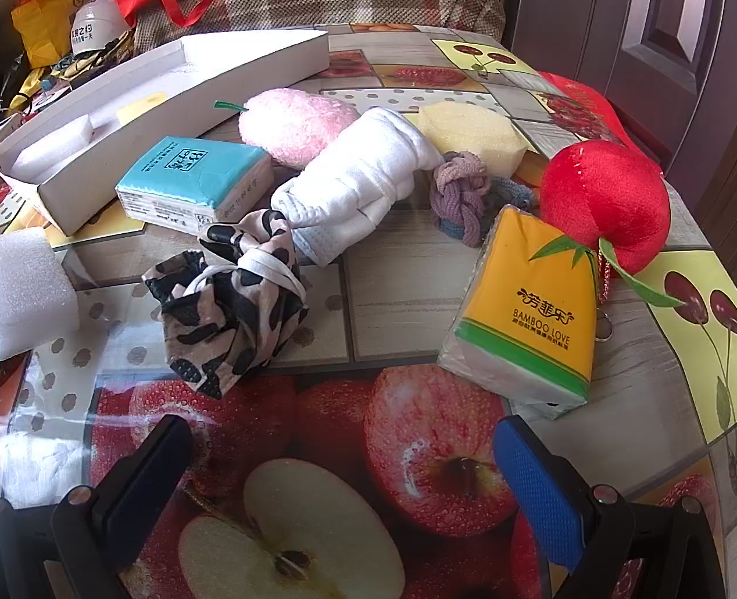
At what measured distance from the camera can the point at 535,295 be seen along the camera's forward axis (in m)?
0.114

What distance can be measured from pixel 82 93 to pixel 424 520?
505mm

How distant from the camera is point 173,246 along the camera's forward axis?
6.28 inches

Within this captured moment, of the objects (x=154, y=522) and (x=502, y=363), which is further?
(x=502, y=363)

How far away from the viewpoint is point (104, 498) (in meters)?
0.056

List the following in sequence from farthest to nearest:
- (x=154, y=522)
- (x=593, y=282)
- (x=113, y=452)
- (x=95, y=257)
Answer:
(x=95, y=257) → (x=593, y=282) → (x=113, y=452) → (x=154, y=522)

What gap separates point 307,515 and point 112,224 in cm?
18.9

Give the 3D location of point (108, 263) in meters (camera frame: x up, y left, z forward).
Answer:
(0.021, 0.136, 0.152)

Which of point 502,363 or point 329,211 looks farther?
point 329,211

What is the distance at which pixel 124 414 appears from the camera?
107 mm

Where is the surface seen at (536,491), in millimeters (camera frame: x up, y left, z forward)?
(-49, -45, 76)

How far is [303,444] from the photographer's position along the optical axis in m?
0.108

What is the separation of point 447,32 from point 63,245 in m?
0.573

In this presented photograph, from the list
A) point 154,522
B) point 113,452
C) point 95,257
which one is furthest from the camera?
point 95,257

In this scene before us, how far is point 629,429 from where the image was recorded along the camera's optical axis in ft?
0.365

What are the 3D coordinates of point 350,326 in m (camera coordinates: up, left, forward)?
(-0.010, 0.007, 0.137)

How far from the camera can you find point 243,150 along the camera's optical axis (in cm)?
16.2

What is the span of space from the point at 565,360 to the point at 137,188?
0.658 feet

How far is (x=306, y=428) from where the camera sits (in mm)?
111

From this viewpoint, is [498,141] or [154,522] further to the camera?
[498,141]

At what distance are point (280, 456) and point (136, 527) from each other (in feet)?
0.173

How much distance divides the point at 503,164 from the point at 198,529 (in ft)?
0.707

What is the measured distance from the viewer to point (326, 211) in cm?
13.2
